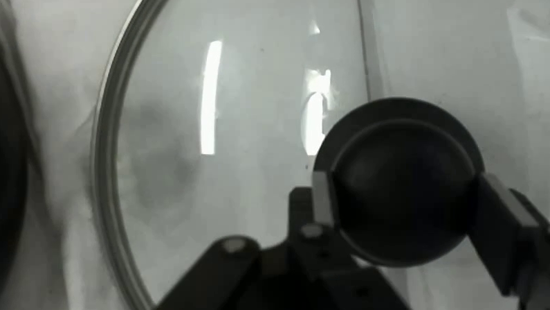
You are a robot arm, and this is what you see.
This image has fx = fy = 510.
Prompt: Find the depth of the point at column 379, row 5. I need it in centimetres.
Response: 20.2 centimetres.

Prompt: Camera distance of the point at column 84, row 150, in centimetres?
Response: 23.0 centimetres.

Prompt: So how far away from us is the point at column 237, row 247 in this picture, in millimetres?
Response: 117 millimetres.

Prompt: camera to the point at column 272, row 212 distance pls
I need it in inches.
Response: 8.6 inches.

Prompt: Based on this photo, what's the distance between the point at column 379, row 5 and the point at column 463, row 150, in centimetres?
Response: 7.5 centimetres.

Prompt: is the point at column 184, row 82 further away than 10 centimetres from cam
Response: Yep.

